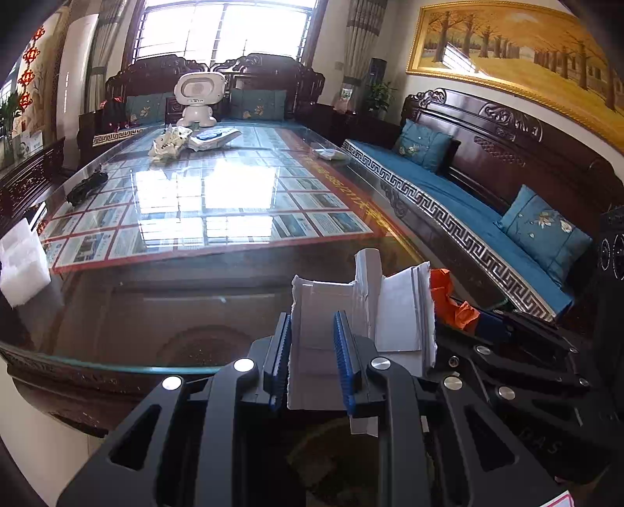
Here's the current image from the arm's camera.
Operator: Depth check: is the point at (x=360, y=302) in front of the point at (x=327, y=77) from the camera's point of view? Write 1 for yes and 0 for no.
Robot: 1
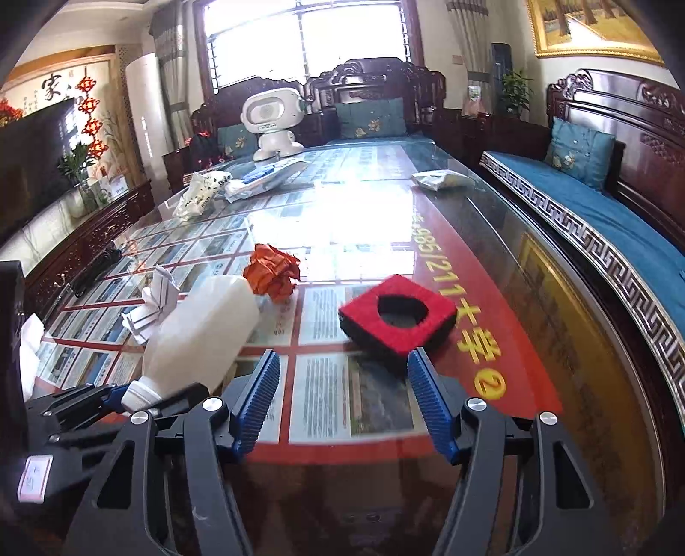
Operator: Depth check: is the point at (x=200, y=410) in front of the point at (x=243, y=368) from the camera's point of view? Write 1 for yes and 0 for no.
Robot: 1
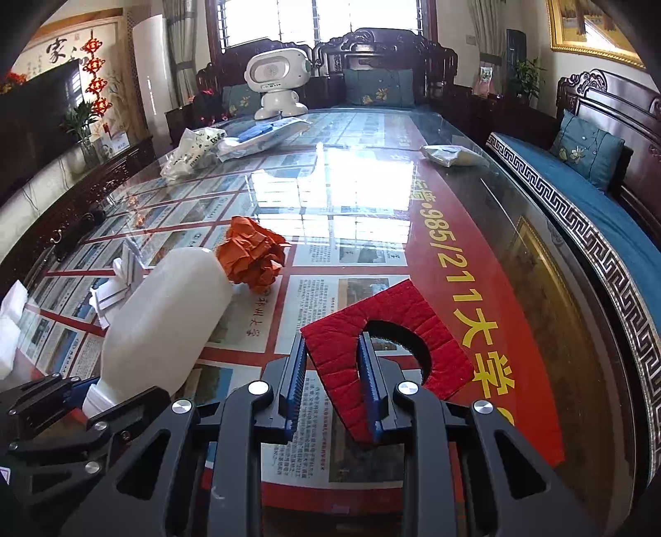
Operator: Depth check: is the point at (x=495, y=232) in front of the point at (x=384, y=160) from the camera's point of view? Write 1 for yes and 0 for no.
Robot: 1
